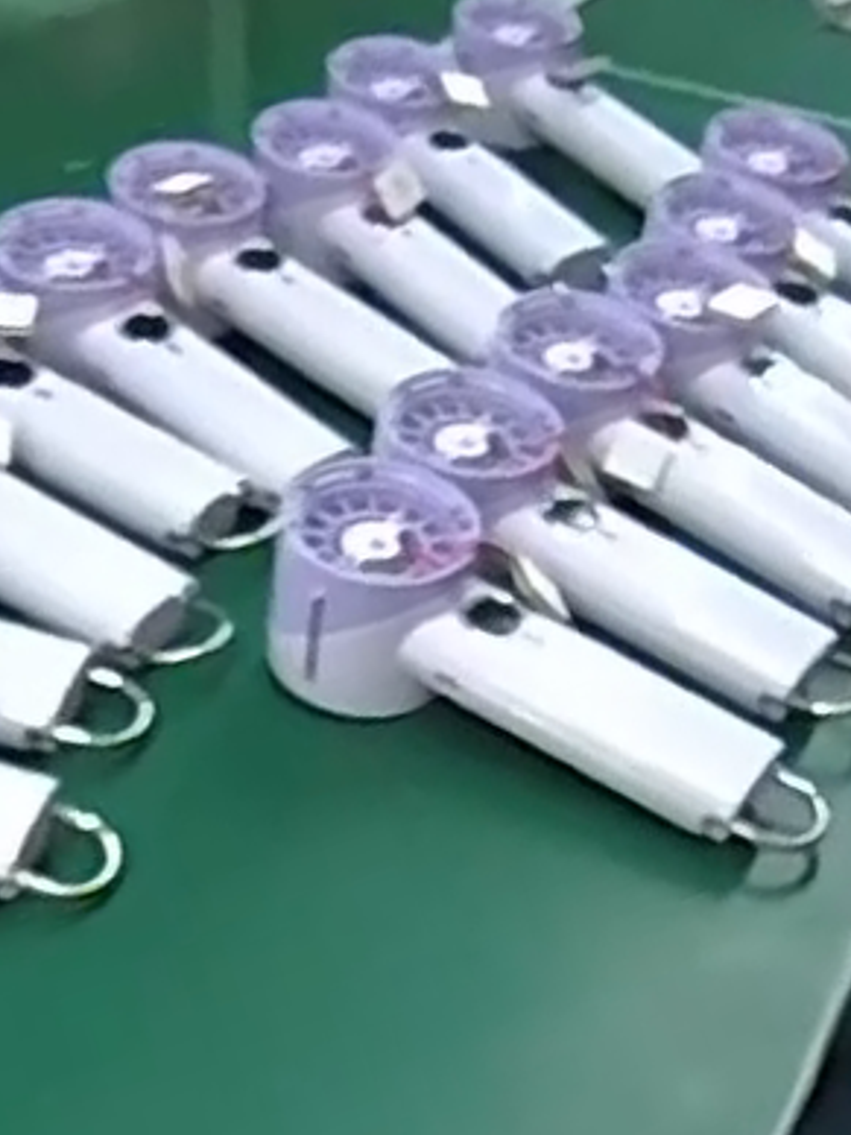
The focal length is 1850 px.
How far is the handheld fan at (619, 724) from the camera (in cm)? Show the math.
Endpoints: (267, 616), (828, 805)
Real size ≈ 18.6 cm
Size in the image = √((828 - 267)² + (805 - 616)²) = 592 px
Depth = focal length × real size / size in the image = 1850 × 18.6 / 592 = 58.1 cm
